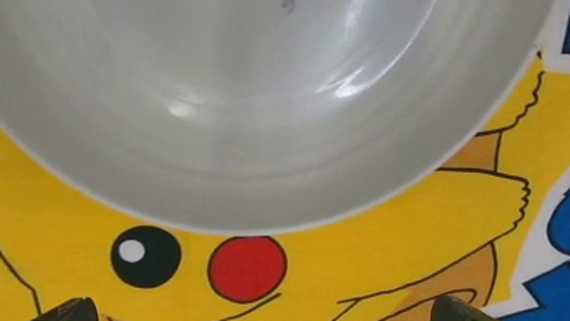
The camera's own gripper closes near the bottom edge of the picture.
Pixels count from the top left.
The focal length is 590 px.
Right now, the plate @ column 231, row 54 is 99 millimeters from the gripper tips.
